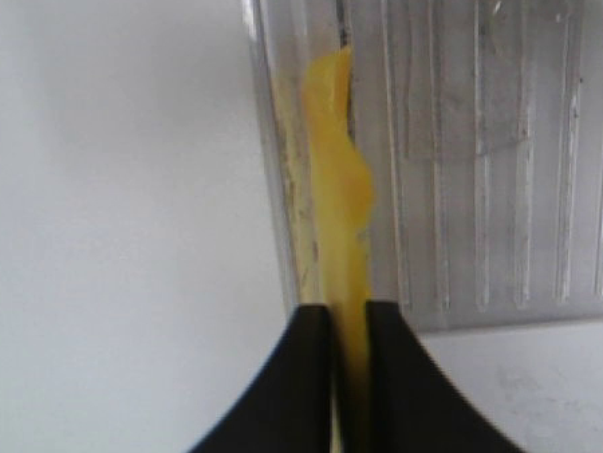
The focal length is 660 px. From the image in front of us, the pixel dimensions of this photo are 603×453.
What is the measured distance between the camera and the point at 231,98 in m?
0.162

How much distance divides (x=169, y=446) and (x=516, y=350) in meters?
0.109

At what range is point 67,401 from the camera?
0.673 feet

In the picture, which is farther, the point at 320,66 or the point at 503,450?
the point at 320,66

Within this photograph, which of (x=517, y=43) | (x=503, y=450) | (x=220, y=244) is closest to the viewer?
(x=503, y=450)

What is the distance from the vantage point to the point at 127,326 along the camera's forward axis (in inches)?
7.59

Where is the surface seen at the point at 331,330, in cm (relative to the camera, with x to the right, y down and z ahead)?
(0.5, 1.7, 11.1)

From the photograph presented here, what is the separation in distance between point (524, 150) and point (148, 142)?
0.096 m

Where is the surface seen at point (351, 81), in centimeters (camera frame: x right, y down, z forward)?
(1.2, -3.5, 15.9)

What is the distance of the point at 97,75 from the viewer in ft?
0.527

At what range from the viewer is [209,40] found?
15.6 cm

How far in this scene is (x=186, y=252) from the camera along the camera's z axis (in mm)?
182

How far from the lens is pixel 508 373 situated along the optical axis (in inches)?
7.80

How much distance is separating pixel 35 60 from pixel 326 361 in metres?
0.104

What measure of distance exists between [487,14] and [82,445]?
171 mm

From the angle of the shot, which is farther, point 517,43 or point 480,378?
point 480,378

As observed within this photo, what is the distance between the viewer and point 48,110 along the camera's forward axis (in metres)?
0.165
